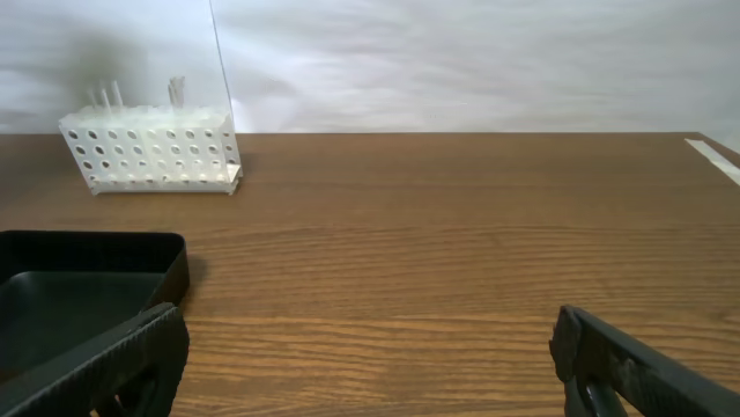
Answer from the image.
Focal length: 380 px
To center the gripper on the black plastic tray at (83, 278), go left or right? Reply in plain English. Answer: Left, I think.
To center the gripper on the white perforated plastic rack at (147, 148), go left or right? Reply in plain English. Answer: Left, I think.
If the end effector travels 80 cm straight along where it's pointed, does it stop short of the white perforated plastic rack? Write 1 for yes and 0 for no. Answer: 0
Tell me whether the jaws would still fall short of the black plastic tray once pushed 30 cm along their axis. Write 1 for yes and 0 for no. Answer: 0
